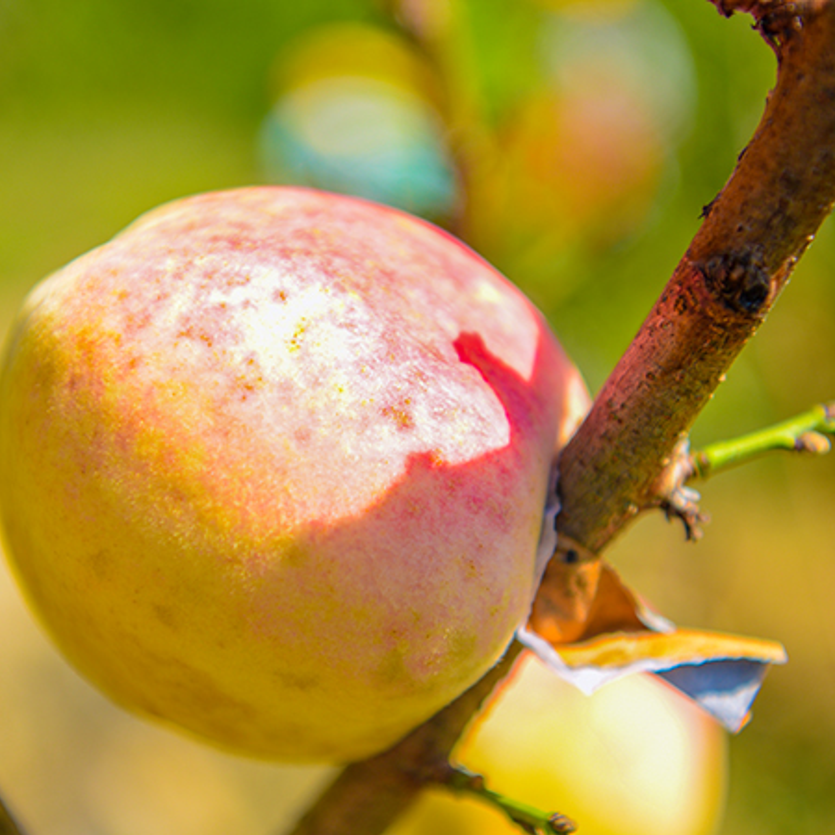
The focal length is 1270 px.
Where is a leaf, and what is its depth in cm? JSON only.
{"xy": [637, 641], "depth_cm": 15.3}
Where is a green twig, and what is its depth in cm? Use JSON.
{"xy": [748, 449], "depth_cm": 15.3}
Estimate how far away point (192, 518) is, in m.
0.137
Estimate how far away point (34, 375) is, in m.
0.147
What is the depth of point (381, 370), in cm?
14.1
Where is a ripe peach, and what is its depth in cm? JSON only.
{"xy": [281, 466], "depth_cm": 13.6}
